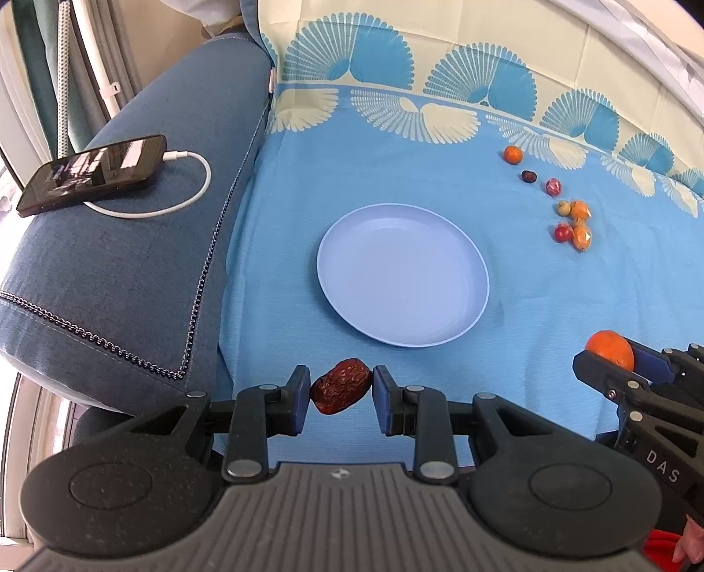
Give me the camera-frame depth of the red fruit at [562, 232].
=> 17.0 inches or so.
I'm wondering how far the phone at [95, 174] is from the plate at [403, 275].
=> Around 13.9 inches, point to point.
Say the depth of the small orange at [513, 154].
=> It's 20.6 inches away.
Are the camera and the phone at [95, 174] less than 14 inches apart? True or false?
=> true
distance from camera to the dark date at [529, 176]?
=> 19.8 inches from the camera.
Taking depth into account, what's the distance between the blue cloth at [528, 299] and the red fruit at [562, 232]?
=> Approximately 6.3 inches.
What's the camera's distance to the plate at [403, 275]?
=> Roughly 15.2 inches from the viewpoint.
